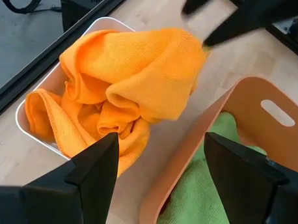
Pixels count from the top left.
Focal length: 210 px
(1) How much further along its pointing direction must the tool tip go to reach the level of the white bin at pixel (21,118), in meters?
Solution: 0.118 m
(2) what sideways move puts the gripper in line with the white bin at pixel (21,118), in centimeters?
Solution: 14.4 cm to the left
